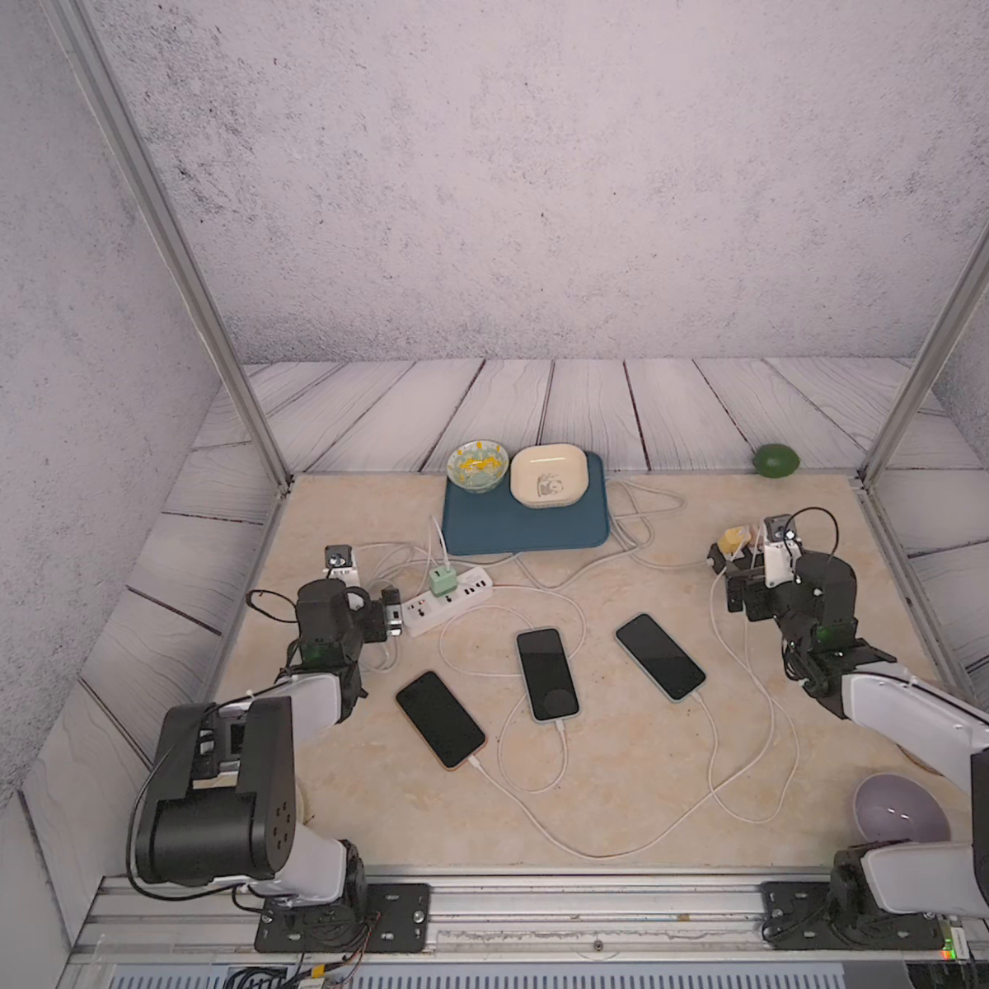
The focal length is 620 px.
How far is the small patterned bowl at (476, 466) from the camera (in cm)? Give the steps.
Real span ≈ 11.9 cm
Edge pixels: (444, 466), (507, 466)
Span in the image = 507 - 444 = 63 px
Distance = focal length * real span / span in the image = 620 * 11.9 / 63 = 117.1 cm
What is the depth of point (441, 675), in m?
0.960
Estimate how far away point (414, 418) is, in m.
1.176
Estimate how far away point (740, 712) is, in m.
0.905
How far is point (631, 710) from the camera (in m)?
0.921
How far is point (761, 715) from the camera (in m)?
0.910
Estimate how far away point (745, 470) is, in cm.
126.5
